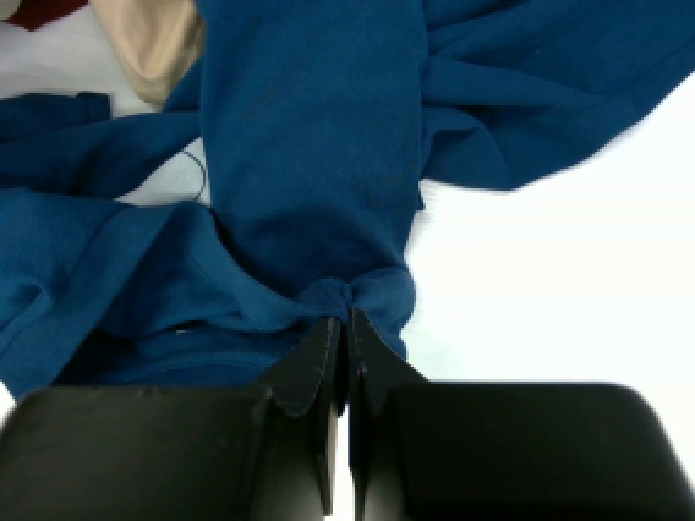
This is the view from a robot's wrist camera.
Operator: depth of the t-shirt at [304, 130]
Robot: 19.5 centimetres
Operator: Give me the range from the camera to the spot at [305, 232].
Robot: 20.7 centimetres
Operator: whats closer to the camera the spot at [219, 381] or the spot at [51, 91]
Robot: The spot at [219, 381]
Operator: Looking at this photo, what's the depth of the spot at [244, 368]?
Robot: 19.6 centimetres
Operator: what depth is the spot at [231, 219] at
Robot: 20.5 centimetres
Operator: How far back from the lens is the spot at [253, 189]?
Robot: 20.1 centimetres
